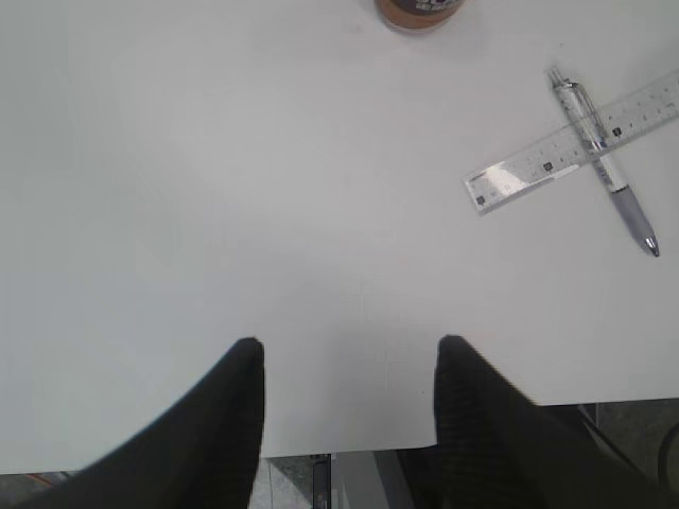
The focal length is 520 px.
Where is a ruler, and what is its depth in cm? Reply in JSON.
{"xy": [638, 113], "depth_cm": 35.9}
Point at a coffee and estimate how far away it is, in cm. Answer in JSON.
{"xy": [414, 15], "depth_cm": 31.3}
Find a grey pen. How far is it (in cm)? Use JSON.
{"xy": [571, 94], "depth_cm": 35.2}
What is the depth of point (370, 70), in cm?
34.8
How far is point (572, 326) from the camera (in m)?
0.369
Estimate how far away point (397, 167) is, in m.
0.354
